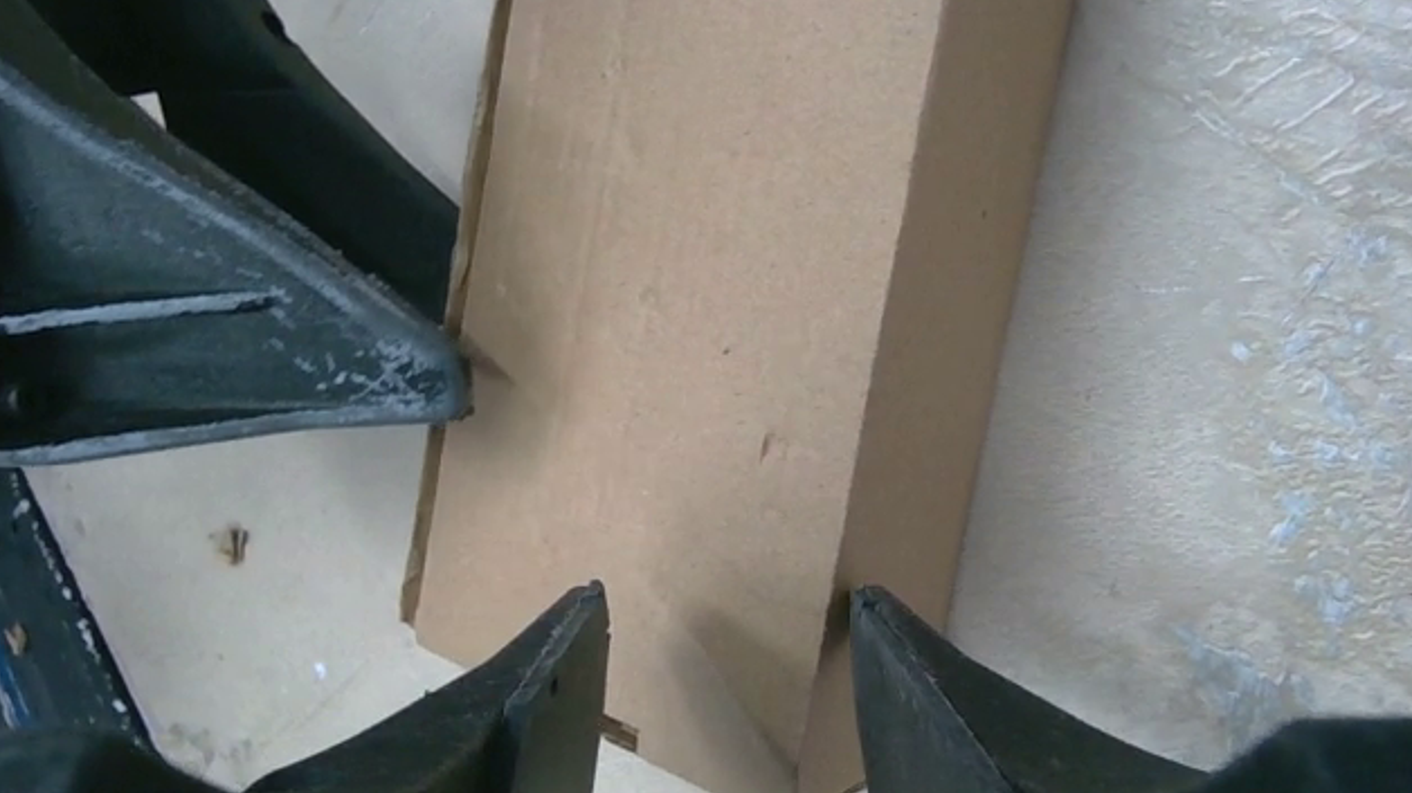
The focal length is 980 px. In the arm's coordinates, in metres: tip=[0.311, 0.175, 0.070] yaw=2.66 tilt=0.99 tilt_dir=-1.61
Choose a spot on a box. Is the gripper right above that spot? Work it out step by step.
Box: at (785, 16)
Spot straight below the gripper: (755, 573)
Offset right in the image ≈ 0.007 m
Offset up in the image ≈ 0.087 m
Image right, in the arm's axes = (cos(yaw), sin(yaw)) = (cos(2.66), sin(2.66)) = (-0.886, 0.463)
Image up, in the arm's axes = (-sin(yaw), cos(yaw)) = (-0.463, -0.886)
Move = offset right · image right + offset up · image up = 0.007 · (-0.886, 0.463) + 0.087 · (-0.463, -0.886) = (-0.046, -0.074) m
Target = tip + move = (0.311, 0.175) + (-0.046, -0.074) = (0.265, 0.101) m
Distance to move = √((-0.046)² + (-0.074)²) = 0.087 m
Lined up (within 0.02 m)? 0.087 ≥ 0.02, so no
